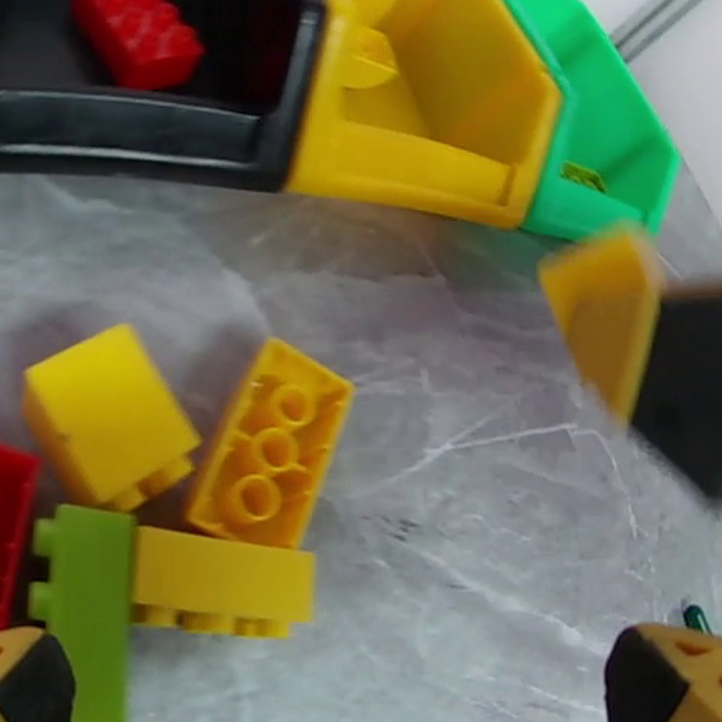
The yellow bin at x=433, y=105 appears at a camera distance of 0.31 m.
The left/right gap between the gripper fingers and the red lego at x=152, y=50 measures 0.08 m to the left.
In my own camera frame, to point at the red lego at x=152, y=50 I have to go up.
